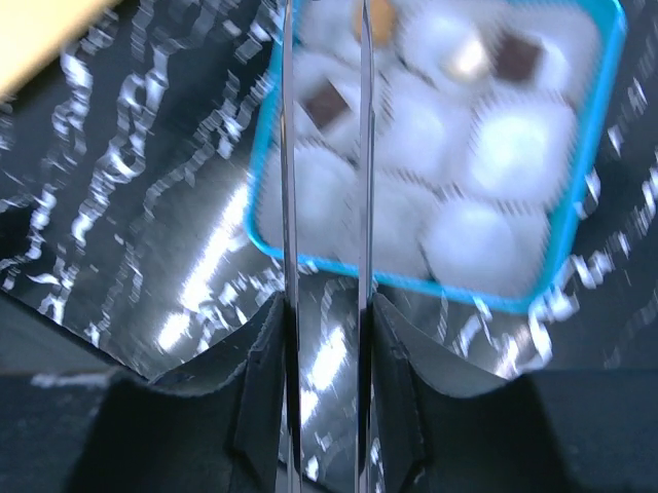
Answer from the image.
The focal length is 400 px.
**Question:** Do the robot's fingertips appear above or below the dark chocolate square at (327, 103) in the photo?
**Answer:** Below

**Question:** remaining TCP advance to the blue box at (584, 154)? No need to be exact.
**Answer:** ~4 inches

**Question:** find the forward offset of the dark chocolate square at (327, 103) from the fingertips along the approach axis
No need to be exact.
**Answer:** ~7 inches

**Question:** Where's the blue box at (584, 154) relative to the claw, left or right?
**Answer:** Right

